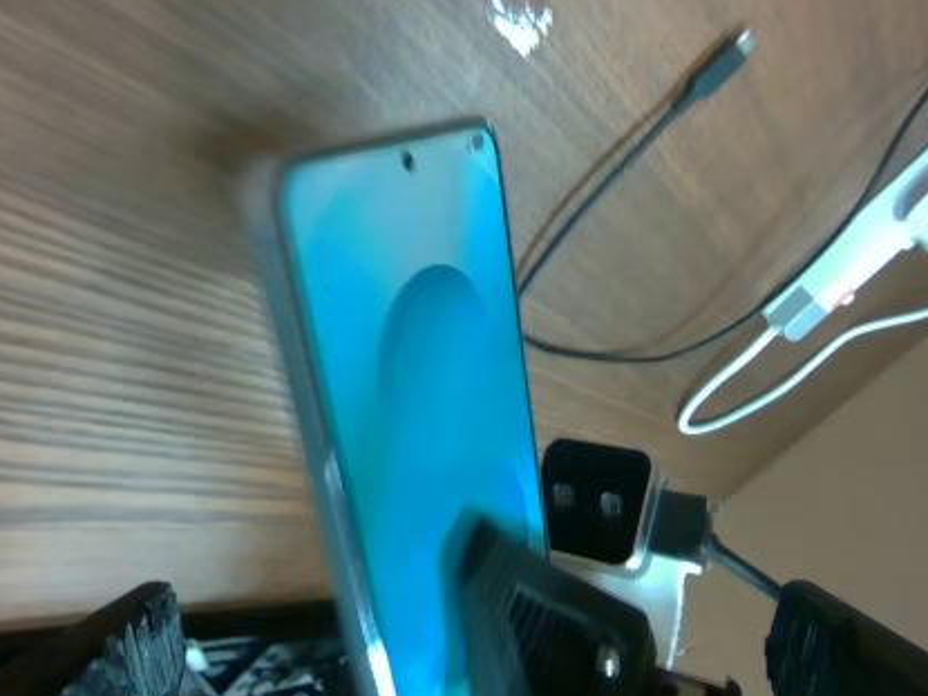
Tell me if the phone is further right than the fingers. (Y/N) N.
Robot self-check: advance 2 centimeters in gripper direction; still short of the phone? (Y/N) Y.
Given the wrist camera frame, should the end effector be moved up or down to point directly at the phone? It has to go up to point at the phone.
